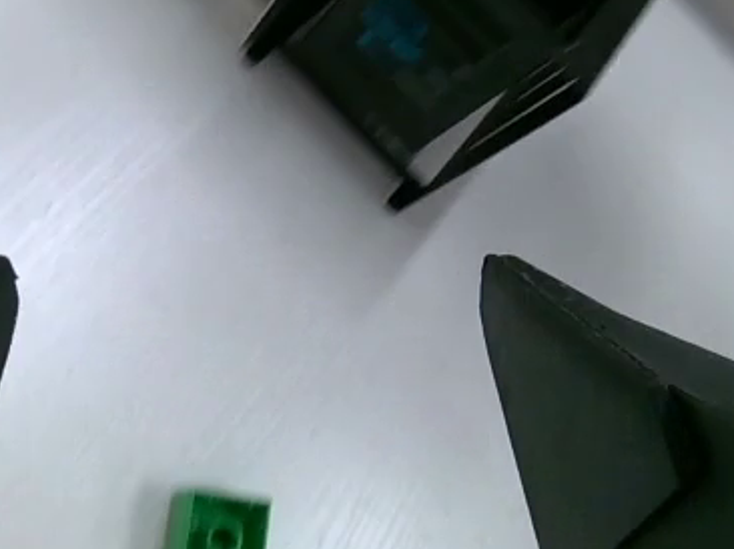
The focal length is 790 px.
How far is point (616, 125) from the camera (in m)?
0.480
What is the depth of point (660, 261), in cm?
45.5
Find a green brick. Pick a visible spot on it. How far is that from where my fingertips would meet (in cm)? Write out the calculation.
Where the fingertips would meet: pixel (241, 273), depth ~ 14.9 cm
Green brick: pixel (215, 545), depth ~ 28.0 cm
Forward = object depth - fingertip depth = 28.0 - 14.9 = 13.1 cm
Right of the fingertips ~ -1.5 cm
Down from the fingertips ~ 11.2 cm
Straight-line distance = sqrt(forward**2 + right**2 + down**2) = sqrt(13.1**2 + (-1.5)**2 + 11.2**2) = 17.3 cm
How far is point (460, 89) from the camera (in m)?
0.322
